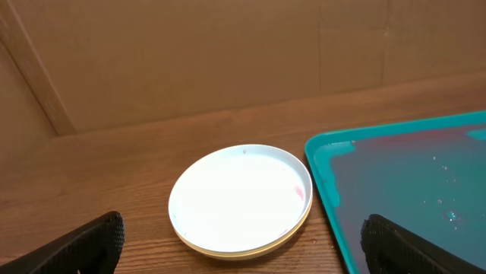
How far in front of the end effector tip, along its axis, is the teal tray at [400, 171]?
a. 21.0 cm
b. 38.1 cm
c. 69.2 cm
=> a. 21.0 cm
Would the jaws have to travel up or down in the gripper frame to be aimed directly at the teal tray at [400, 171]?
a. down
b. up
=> a. down
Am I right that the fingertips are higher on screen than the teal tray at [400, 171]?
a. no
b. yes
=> a. no
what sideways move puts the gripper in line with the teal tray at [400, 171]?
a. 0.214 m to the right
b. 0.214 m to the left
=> a. 0.214 m to the right
